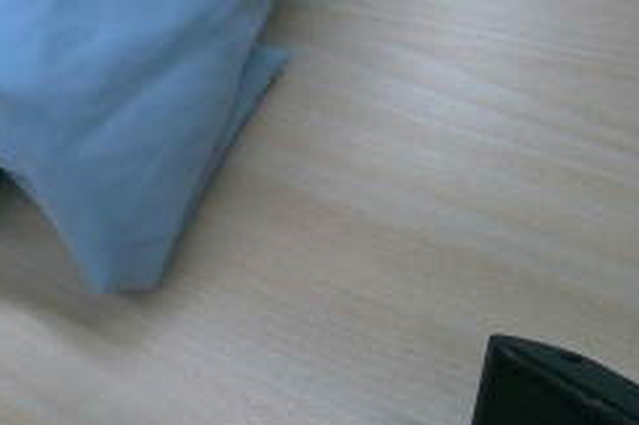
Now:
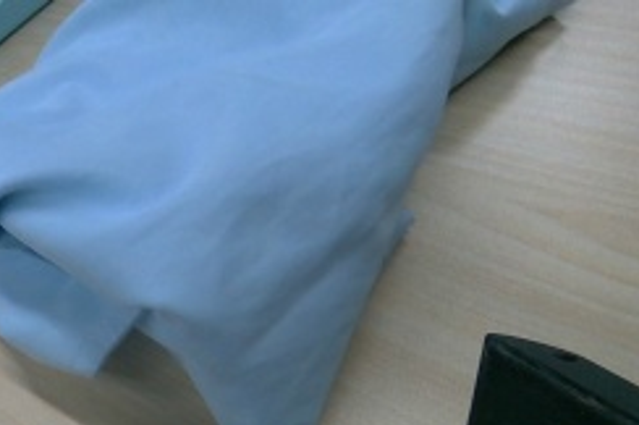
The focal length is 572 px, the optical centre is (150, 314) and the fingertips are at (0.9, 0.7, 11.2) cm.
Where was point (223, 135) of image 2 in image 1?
out of view
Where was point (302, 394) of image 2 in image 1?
[151, 202]
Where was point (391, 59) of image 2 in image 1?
out of view
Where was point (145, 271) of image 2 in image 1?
out of view
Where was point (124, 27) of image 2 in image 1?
out of view
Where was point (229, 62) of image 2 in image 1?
out of view
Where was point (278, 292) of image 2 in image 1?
[114, 78]
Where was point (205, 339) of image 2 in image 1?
[28, 122]
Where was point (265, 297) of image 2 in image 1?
[99, 81]
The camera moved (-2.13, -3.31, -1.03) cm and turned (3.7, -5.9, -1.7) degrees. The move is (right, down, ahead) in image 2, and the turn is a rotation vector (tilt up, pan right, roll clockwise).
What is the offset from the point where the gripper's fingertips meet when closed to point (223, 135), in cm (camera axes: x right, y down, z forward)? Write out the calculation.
Same point in image 1: out of view, so can't triangulate
Depth ≈ 13.4 cm
Right of the camera = (x − centre x) × depth / focal length = (223 − 150) × 13.4 / 572 = 1.7 cm
Down from the camera = (y − centre y) × depth / focal length = (135 − 314) × 13.4 / 572 = -4.2 cm
From the fingertips = (right, down, depth) − fingertips = (1.7, -4.2, 13.4) − (0.9, 0.7, 11.2) = (0.8, -4.9, 2.2) cm
Between the fingers? no
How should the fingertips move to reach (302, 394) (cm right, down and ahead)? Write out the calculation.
Same point in image 1: (151, 202)
Lens distortion: small
With the camera's turn undone = (151, 202) rotated by (-3.7, 5.9, 1.7) degrees = (213, 240)
Disparity in y = 240 − 394 = -154 px
Pixels from centre = 240 − 314 = -74 px
Depth = (focal length × move down − pixels from centre × move ahead) / disparity = (572 × (-3.31) − (-74) × (-1.03)) / (-154) = (-1893.32 − 76.22) / (-154) = -1969.54 / (-154) = 12.8 cm
Right of the camera = (x − centre x) × depth / focal length = (302 − 150) × 12.8 / 572 = 3.4 cm
Down from the camera = (y − centre y) × depth / focal length = (394 − 314) × 12.8 / 572 = 1.8 cm
From the fingertips = (right, down, depth) − fingertips = (3.4, 1.8, 12.8) − (0.9, 0.7, 11.2) = (2.5, 1.1, 1.6) cm
Between the fingers? maybe
